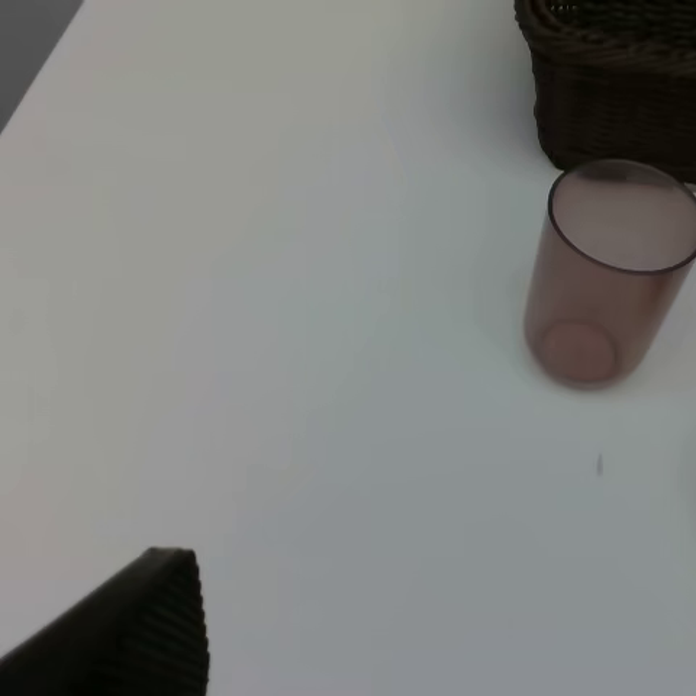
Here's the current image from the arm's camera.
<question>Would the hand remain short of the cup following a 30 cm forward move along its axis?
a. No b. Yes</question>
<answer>a</answer>
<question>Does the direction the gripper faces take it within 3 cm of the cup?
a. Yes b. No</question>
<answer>b</answer>
